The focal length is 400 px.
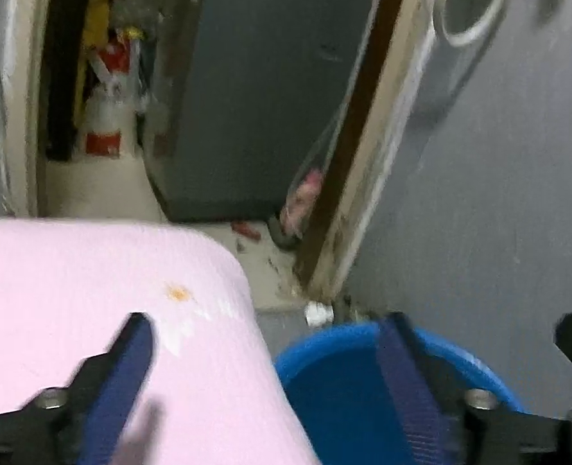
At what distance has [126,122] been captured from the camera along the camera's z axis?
56.80 inches

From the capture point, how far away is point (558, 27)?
20.21 inches

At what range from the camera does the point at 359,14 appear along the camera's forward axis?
1.028 m

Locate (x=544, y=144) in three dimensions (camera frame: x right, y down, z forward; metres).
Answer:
(0.466, -0.150, 0.583)

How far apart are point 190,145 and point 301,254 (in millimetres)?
430

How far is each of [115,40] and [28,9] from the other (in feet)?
3.218

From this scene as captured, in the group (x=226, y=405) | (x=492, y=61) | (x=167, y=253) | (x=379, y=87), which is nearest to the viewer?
(x=226, y=405)

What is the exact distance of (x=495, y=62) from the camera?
0.662 m

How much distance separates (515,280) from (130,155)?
1.430 meters

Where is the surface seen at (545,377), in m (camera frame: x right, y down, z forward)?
(0.468, 0.262, 0.561)

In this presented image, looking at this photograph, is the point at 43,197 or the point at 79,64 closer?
the point at 43,197

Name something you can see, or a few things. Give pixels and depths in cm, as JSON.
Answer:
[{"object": "basin", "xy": [338, 401], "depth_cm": 41.0}, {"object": "pink floral mattress", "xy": [4, 336], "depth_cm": 15.6}]

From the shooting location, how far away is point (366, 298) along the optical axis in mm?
1052

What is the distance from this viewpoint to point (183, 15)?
3.218ft

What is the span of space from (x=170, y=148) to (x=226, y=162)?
16.9 centimetres

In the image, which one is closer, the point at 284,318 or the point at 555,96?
the point at 555,96

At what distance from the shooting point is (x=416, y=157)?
0.859 metres

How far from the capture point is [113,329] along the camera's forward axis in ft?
0.604
